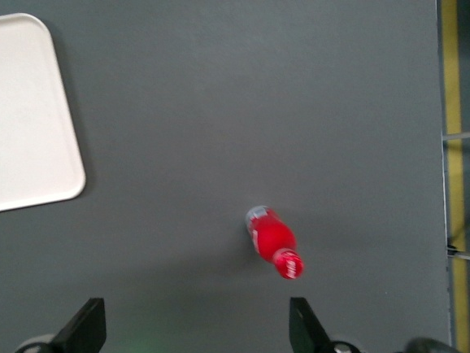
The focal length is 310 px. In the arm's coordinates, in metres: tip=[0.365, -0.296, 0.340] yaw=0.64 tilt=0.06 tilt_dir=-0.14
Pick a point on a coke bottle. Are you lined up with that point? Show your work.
Coke bottle: pixel (274, 241)
Going straight down, the gripper lands at: (199, 192)
Offset right in the image ≈ 0.090 m
Offset up in the image ≈ -0.040 m
Image right, in the arm's axes = (cos(yaw), sin(yaw)) = (cos(0.64), sin(0.64)) = (0.802, 0.597)
Image up, in the arm's axes = (-sin(yaw), cos(yaw)) = (-0.597, 0.802)
Move = offset right × image right + offset up × image up = 0.090 × (0.802, 0.597) + (-0.040) × (-0.597, 0.802) = (0.096, 0.022) m
New position = tip + move = (0.365, -0.296) + (0.096, 0.022) = (0.461, -0.274) m
Length of the move = √(0.096² + 0.022²) = 0.098 m
Lined up (within 0.02 m)? 0.098 ≥ 0.02, so no
